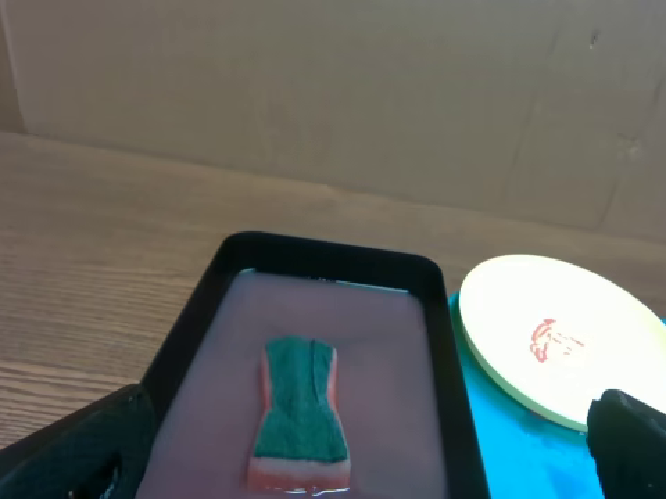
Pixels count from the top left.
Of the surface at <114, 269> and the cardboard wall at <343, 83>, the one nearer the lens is the surface at <114, 269>.
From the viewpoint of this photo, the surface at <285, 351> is 29.2 cm away.
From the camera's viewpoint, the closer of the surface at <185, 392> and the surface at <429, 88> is the surface at <185, 392>.
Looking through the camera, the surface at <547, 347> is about 34.7 cm away.
